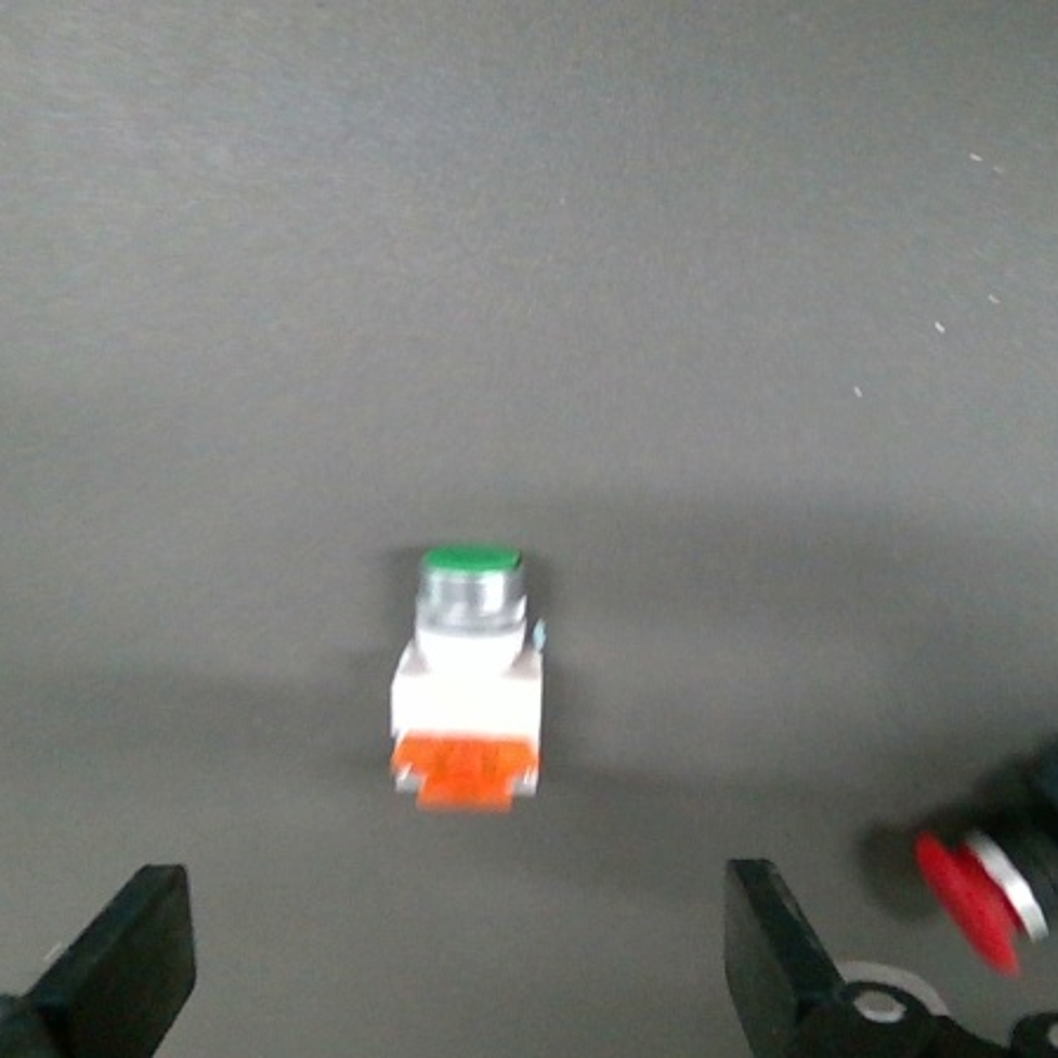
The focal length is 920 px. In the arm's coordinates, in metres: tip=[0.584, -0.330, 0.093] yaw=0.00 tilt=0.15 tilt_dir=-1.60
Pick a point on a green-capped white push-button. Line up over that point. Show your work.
Green-capped white push-button: at (468, 681)
Spot straight below the gripper: (479, 765)
Gap right in the picture: about -0.002 m
Gap up in the picture: about 0.022 m
Picture right, in the arm's axes = (cos(yaw), sin(yaw)) = (cos(0.00), sin(0.00)) = (1.000, 0.000)
Picture up, in the arm's axes = (-sin(yaw), cos(yaw)) = (0.000, 1.000)
Move = gap right * picture right + gap up * picture up = -0.002 * (1.000, 0.000) + 0.022 * (0.000, 1.000) = (-0.002, 0.022) m
Goal = tip + move = (0.584, -0.330) + (-0.002, 0.022) = (0.582, -0.308) m
Distance to move = sqrt((-0.002)^2 + 0.022^2) = 0.022 m
Lined up before the move (within 0.02 m)? 0.022 >= 0.02, so no
